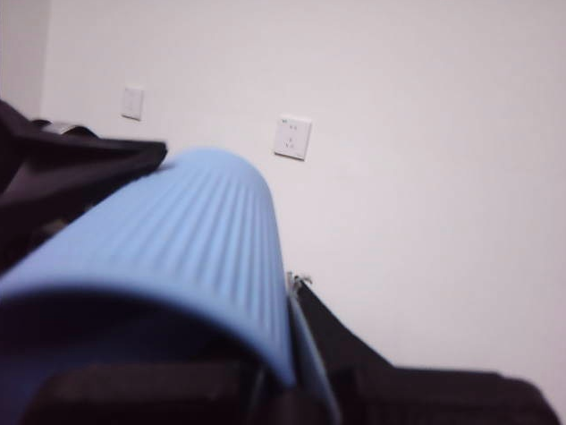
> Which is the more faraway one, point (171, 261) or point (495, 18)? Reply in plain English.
Point (495, 18) lies farther out.
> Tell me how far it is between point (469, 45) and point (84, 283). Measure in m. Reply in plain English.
roughly 0.801 meters
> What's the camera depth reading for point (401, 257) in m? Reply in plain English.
Depth: 0.817 meters.
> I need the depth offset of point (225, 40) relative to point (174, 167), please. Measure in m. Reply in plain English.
The gap is 0.794 meters.
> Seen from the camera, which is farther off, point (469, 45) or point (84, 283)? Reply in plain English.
Point (469, 45) is deeper.
